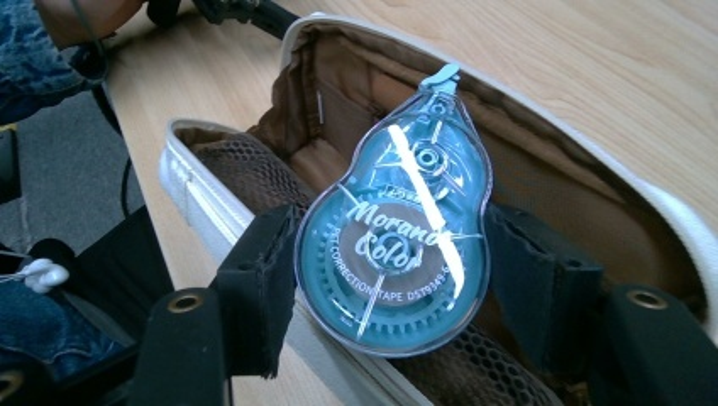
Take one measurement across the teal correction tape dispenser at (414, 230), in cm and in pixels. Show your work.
Actual size ≈ 5.9 cm
Endpoints: (335, 336), (481, 143)
Size in pixels = √((481 − 335)² + (336 − 143)²) = 242 px
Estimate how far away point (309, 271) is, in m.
0.081
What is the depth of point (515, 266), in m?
0.079
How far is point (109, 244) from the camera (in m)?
0.367
